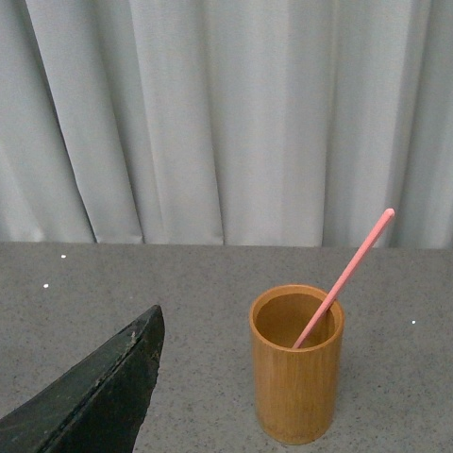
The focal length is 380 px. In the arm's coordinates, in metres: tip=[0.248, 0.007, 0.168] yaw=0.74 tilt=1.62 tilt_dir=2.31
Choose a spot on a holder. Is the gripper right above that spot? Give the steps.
Holder: pixel (296, 387)
Spot straight below the gripper: below the picture
Gap right in the picture ≈ 0.000 m
Gap up in the picture ≈ 0.134 m
Picture right, in the arm's axes = (cos(yaw), sin(yaw)) = (cos(0.74), sin(0.74)) = (0.738, 0.674)
Picture up, in the arm's axes = (-sin(yaw), cos(yaw)) = (-0.674, 0.738)
Move = gap right * picture right + gap up * picture up = 0.000 * (0.738, 0.674) + 0.134 * (-0.674, 0.738) = (-0.090, 0.099) m
New position = tip + move = (0.248, 0.007) + (-0.090, 0.099) = (0.158, 0.106) m
Length of the move = sqrt((-0.090)^2 + 0.099^2) = 0.134 m
Lined up (within 0.02 m)? 0.134 >= 0.02, so no
